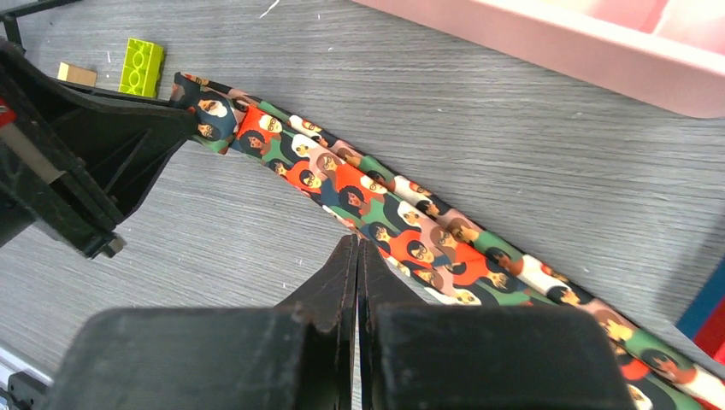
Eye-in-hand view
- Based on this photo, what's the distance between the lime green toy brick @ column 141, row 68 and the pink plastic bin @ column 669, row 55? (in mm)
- 344 mm
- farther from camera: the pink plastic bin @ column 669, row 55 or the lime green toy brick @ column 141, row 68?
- The lime green toy brick
